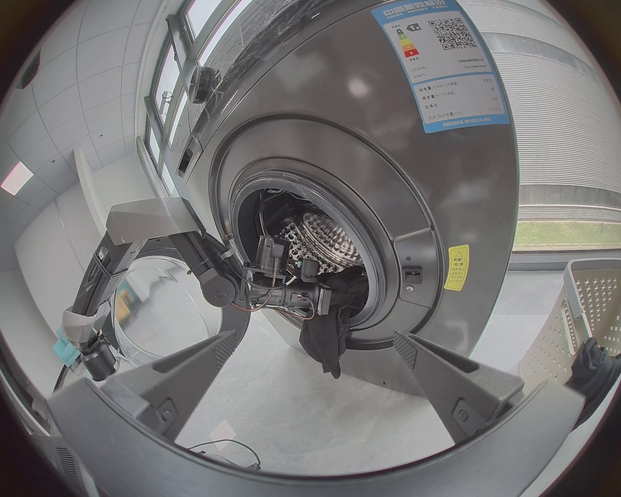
Query: Compute the depth of pixel column 380, row 201 in camera coordinates.
A: 4.0 in
B: 8.7 in
C: 5.9 in
Result: C
Query: need distance the garment located at column 326, row 336 to pixel column 176, row 124
A: 21.9 in
B: 33.4 in
Result: A
Query: camera to the garment located at column 326, row 336 distance pls
A: 11.2 in
B: 6.1 in
C: 3.4 in
Result: A
Query: Find the depth of pixel column 176, row 124.
A: 20.0 in
B: 10.3 in
C: 38.8 in
D: 5.3 in
Result: B
Query: How much extra distance from the camera does pixel column 275, row 387 have compared with pixel column 422, row 196?
A: 33.4 in
B: 15.5 in
C: 71.9 in
D: 7.2 in
Result: B
Query: I need to know: is pixel column 257, row 99 nearer the camera than pixel column 266, row 169 is?
A: No
B: Yes
Result: B
